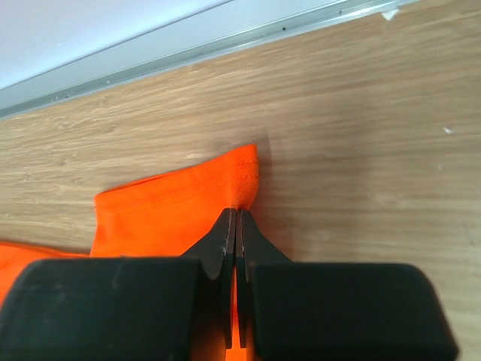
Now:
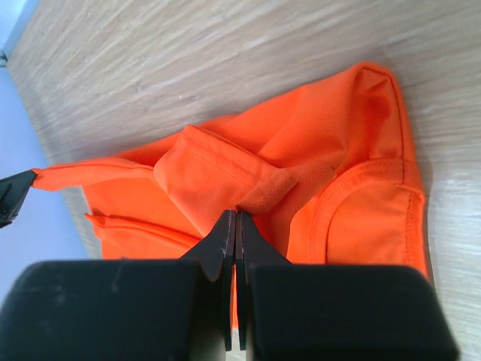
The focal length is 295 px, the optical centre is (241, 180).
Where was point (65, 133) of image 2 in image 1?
out of view
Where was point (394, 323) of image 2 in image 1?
on the gripper
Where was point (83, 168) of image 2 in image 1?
out of view
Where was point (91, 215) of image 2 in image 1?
out of view
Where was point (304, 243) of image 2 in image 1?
out of view
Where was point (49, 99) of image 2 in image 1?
out of view
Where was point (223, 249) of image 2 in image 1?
on the gripper
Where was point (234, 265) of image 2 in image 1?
on the gripper
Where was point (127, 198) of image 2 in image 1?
out of view
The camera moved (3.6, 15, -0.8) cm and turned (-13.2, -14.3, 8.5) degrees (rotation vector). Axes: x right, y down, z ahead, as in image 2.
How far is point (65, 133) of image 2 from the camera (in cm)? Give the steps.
Same point in image 1: out of view, so can't triangulate
Depth ≈ 53.2 cm
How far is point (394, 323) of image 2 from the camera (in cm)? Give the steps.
Same point in image 1: it moves with the camera, so can't triangulate
Depth ≈ 3.0 cm
